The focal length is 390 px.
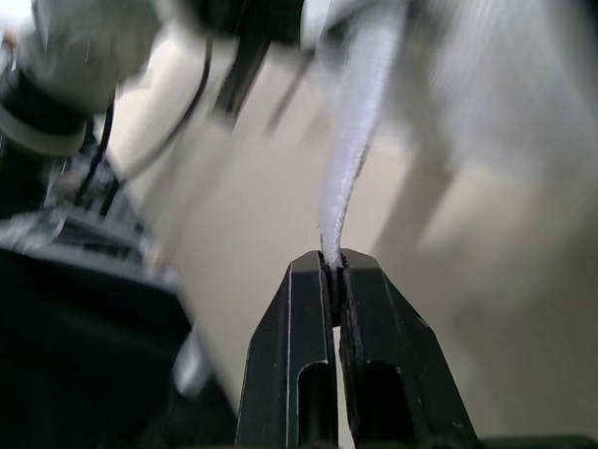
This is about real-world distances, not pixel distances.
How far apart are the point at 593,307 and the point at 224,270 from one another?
0.496 feet

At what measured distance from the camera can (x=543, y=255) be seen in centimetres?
9.6

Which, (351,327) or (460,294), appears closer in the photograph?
(351,327)

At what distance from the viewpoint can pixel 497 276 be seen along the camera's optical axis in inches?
4.03

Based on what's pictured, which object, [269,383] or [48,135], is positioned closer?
[269,383]

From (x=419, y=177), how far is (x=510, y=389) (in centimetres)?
7.1

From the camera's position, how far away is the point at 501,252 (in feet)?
0.341

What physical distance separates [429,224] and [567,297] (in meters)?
0.044

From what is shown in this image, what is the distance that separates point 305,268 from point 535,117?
0.224 feet

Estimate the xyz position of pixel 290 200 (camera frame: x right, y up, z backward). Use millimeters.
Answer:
(-4, 11, -179)

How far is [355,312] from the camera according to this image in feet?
0.232

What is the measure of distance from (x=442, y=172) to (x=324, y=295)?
0.073 m

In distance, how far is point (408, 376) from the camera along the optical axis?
0.061 m

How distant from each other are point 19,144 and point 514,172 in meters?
0.271

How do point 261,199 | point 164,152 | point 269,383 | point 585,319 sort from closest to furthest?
1. point 269,383
2. point 585,319
3. point 261,199
4. point 164,152

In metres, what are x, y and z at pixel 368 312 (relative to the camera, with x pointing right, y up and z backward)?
(0.013, -0.016, -0.070)

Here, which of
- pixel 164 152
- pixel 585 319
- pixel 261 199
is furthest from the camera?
pixel 164 152

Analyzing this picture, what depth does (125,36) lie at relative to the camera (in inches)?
8.15

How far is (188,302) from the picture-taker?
8.16 inches

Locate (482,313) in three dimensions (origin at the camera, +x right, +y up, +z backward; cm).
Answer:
(4.9, -2.4, -10.1)

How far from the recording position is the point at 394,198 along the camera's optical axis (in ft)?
0.450

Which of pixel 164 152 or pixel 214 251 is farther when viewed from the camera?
pixel 164 152

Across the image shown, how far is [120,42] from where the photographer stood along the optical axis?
20.8cm
